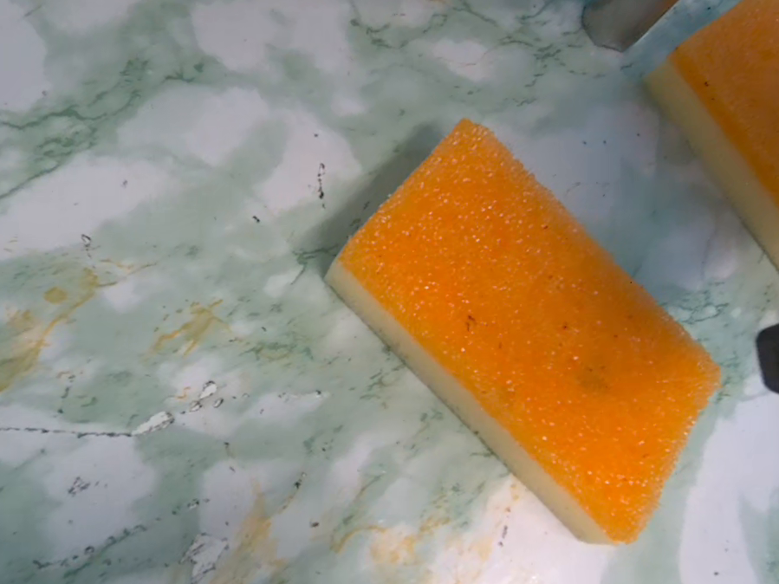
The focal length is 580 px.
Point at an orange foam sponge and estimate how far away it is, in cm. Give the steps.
Location: (474, 272)
Edges: (394, 193), (671, 473)
Size in the image = √((671 − 394)² + (473 − 193)²) = 394 px
Real size ≈ 11.5 cm
Distance = focal length × real size / size in the image = 580 × 11.5 / 394 = 16.9 cm
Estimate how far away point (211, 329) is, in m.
0.171
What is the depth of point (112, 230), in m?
0.170
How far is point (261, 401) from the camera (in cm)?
17.0
